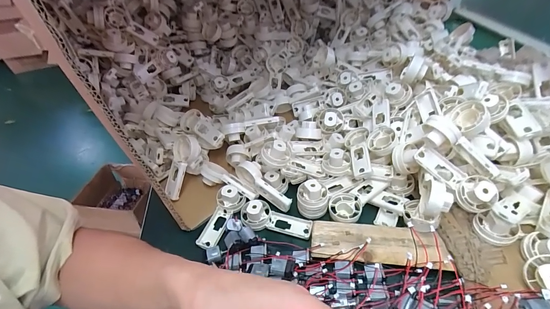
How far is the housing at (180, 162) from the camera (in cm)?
39.8
